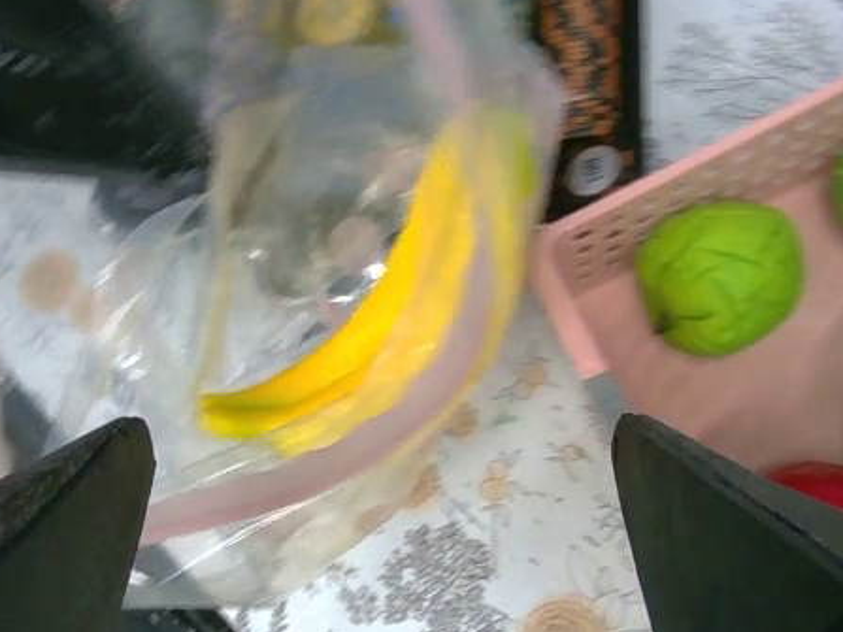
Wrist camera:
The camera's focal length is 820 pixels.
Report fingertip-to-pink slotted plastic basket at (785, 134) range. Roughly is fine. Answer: 11 in
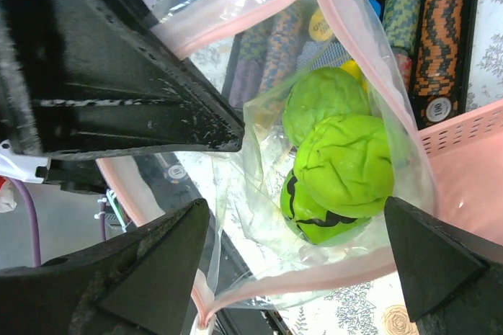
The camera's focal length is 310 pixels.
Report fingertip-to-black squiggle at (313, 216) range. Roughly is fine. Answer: 3 in
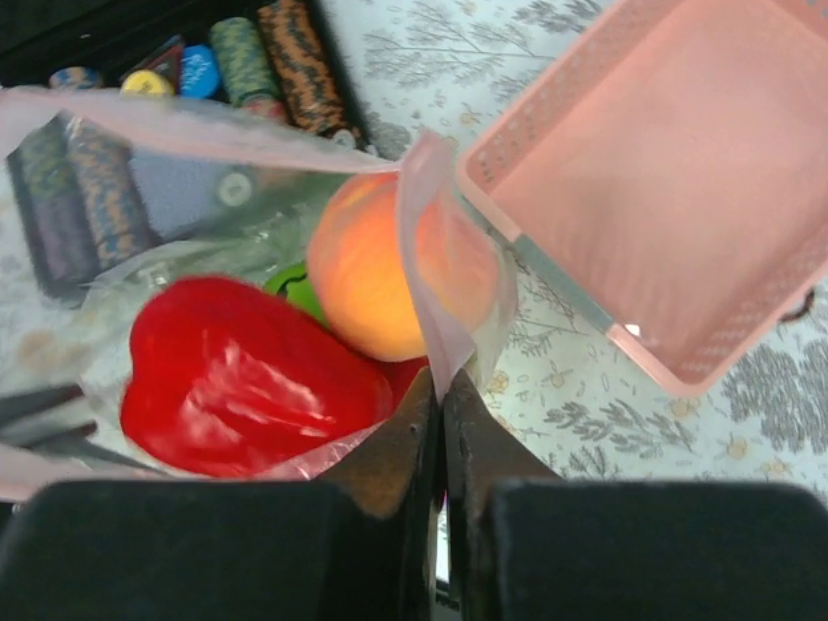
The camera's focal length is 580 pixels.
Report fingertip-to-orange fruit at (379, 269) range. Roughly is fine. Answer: 3 in
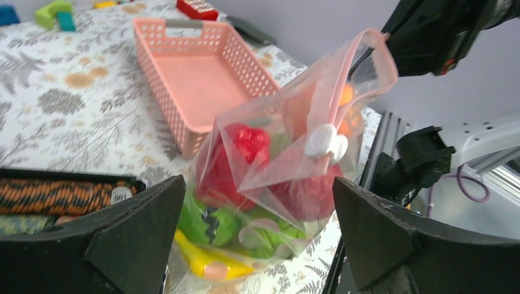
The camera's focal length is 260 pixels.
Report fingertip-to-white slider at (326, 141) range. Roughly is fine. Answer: 2 in
